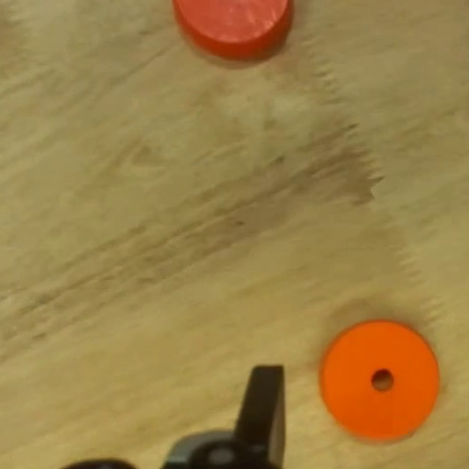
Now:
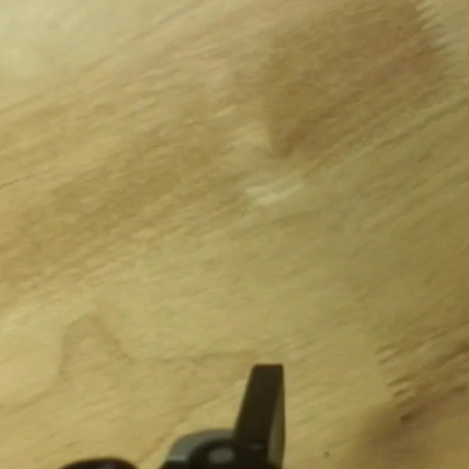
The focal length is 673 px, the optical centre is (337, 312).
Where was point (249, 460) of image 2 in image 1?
on the gripper
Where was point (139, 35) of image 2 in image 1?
out of view
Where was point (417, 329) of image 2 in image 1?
[0, 284]
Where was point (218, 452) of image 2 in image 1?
on the gripper
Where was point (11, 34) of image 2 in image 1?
out of view
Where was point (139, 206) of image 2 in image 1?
out of view
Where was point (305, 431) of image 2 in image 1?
out of view
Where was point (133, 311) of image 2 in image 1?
out of view
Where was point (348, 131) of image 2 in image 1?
out of view
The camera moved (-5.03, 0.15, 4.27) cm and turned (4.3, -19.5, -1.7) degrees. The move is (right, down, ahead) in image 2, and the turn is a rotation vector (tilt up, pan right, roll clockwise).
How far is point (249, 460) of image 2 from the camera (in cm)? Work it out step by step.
In image 1: it moves with the camera, so can't triangulate
Depth ≈ 11.4 cm
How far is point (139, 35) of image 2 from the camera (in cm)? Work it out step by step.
In image 1: out of view, so can't triangulate
Depth ≈ 22.0 cm
